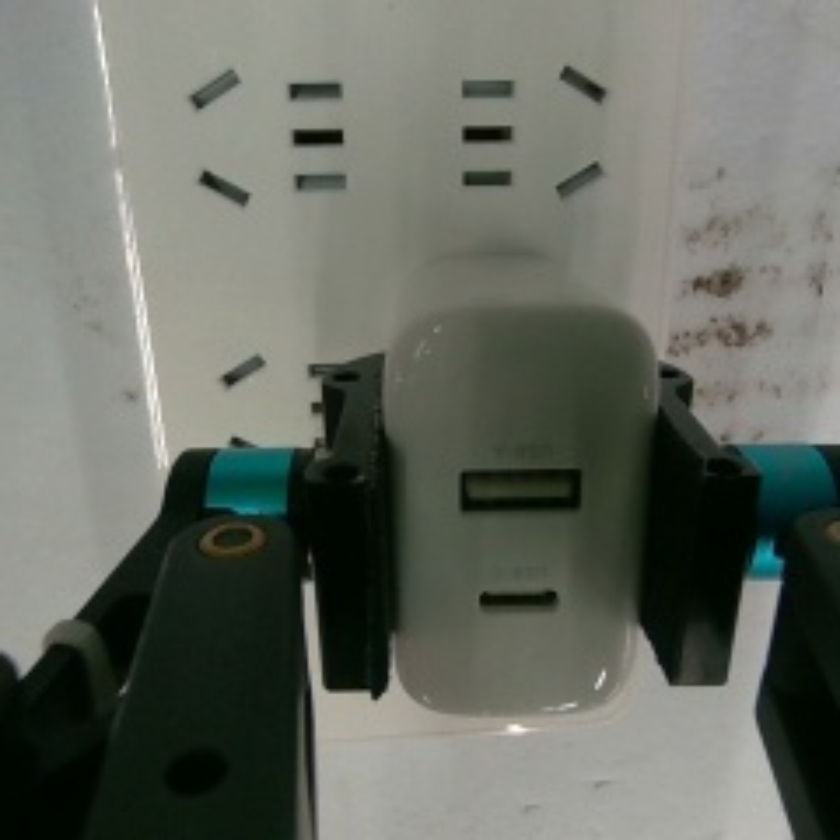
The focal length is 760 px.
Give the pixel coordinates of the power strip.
(397, 145)

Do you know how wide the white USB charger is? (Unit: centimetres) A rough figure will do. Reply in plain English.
The breadth of the white USB charger is about 3cm.

